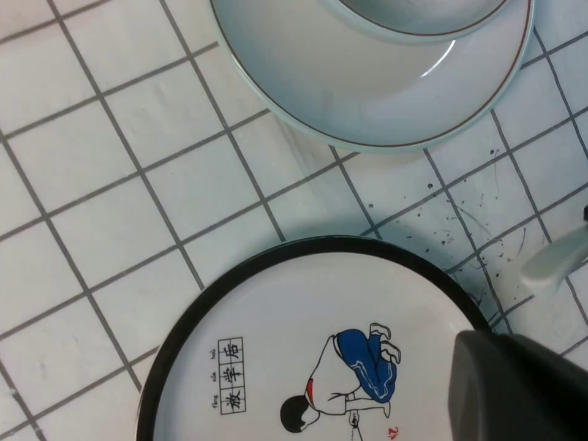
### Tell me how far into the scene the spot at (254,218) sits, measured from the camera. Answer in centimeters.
about 28.1cm

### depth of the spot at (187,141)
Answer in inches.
about 10.7in

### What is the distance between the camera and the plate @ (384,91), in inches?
about 11.6in

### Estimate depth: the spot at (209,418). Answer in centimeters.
about 26.4cm

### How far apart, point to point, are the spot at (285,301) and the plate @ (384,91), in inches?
about 4.8in

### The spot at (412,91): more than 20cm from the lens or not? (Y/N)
Y

